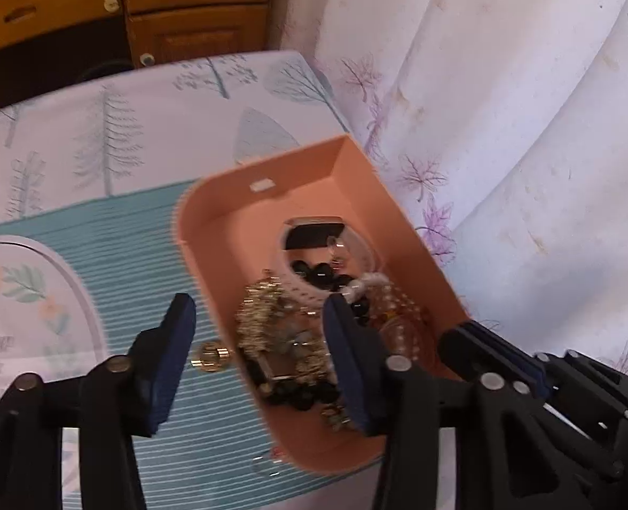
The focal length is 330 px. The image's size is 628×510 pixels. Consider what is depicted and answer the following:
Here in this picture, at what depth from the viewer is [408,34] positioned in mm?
344

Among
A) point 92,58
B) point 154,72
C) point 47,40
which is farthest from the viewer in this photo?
point 92,58

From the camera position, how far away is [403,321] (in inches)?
7.98

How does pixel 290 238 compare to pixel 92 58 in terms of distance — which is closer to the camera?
pixel 290 238

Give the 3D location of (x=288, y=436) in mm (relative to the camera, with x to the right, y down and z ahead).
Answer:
(-11, 107, 172)

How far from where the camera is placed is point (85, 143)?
220mm

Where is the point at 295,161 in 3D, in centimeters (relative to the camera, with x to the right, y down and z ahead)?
(-1.2, -6.2, 21.1)

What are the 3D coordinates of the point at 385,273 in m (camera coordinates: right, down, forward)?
(0.052, 0.014, 0.235)

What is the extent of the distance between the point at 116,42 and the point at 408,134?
67.8 centimetres

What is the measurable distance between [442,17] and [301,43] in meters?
0.363

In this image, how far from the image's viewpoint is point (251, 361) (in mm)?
172

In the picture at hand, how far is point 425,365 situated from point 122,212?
0.783ft

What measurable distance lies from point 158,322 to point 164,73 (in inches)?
9.91

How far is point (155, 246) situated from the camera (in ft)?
0.667

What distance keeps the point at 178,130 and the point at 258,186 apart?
106 mm

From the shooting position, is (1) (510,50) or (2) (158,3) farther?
(2) (158,3)

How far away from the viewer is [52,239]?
0.183 m

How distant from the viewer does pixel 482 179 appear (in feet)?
1.077

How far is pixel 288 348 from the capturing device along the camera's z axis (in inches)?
7.30

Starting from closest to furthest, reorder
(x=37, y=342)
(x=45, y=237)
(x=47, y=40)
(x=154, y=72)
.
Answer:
1. (x=37, y=342)
2. (x=45, y=237)
3. (x=154, y=72)
4. (x=47, y=40)

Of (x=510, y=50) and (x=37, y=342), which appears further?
(x=510, y=50)

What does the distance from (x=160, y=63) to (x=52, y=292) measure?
71.7 cm

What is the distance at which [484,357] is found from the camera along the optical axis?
0.400 feet
